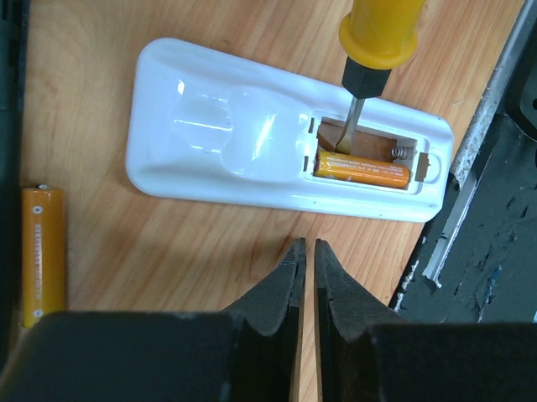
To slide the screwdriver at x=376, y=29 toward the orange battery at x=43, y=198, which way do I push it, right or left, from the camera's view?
left

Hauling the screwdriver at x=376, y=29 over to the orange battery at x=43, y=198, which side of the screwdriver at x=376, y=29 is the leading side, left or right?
left

